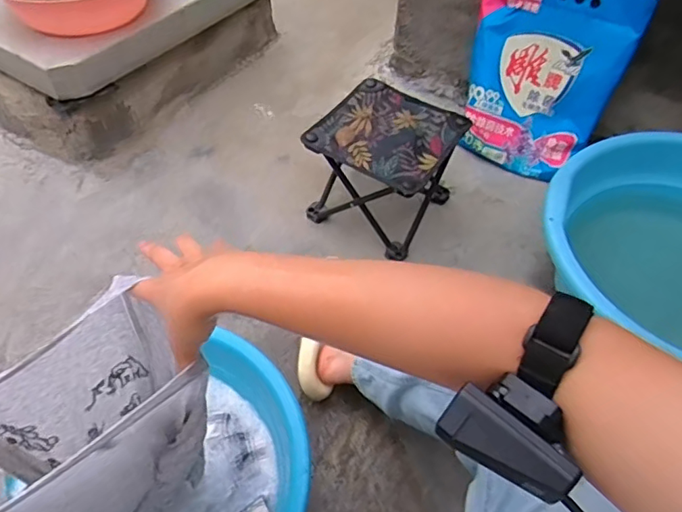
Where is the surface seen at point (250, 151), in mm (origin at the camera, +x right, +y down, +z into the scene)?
(-227, -263, 1344)

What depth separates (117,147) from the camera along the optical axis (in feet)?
4.283

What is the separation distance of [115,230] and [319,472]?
0.681 m

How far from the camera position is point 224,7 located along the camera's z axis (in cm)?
134.5

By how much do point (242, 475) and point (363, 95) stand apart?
2.564 feet

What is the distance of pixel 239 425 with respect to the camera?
83.5 cm

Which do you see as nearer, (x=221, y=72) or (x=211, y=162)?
(x=211, y=162)

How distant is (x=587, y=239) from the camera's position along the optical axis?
1309 millimetres

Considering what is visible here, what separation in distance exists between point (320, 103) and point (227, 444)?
0.959 m

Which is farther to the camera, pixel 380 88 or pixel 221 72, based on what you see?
pixel 221 72

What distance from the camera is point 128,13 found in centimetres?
119.9

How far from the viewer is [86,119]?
1201 millimetres

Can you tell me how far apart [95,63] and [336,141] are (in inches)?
21.09

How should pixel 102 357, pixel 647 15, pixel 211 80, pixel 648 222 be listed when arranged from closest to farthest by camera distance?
pixel 102 357
pixel 647 15
pixel 648 222
pixel 211 80

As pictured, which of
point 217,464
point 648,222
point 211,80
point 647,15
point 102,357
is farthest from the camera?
point 211,80

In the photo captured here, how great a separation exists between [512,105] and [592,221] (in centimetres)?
33.7

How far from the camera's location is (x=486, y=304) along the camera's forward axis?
0.302m

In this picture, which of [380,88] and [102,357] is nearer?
[102,357]

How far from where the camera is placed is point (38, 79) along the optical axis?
112.8cm

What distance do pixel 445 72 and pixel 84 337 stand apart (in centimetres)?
121.0

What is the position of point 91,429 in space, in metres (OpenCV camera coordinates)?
(-0.280, 0.194, 0.606)

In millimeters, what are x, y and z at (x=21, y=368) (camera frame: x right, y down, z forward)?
(-286, 101, 485)

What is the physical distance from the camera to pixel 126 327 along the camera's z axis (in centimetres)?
56.4
